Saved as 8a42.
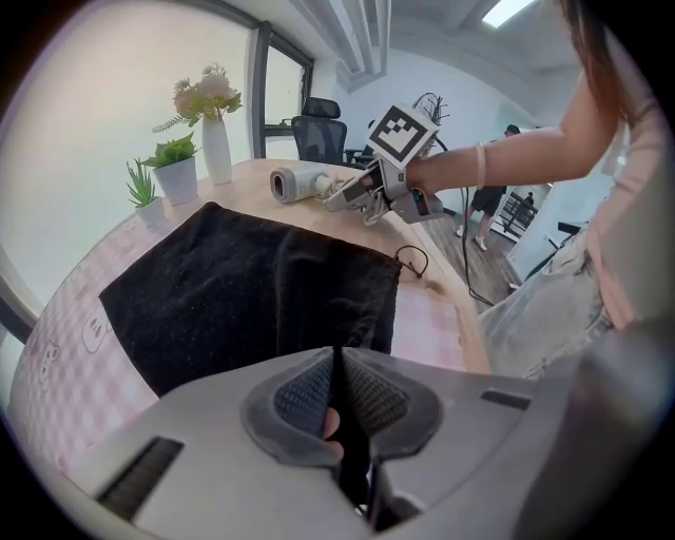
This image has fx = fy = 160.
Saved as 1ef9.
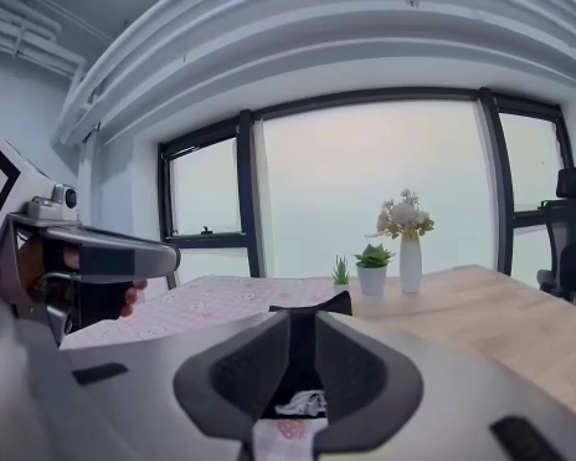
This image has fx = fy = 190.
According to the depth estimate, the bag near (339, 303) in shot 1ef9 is 0.47 m from the camera.
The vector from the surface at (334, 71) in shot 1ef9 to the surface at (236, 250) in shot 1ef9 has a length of 1.30 m.
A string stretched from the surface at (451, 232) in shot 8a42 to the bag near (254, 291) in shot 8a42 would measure 2.72 m.
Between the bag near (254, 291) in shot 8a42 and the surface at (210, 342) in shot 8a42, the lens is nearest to the surface at (210, 342) in shot 8a42.
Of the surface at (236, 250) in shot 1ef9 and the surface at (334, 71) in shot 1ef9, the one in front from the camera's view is the surface at (334, 71) in shot 1ef9.
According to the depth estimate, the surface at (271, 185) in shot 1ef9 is 1.28 m from the camera.
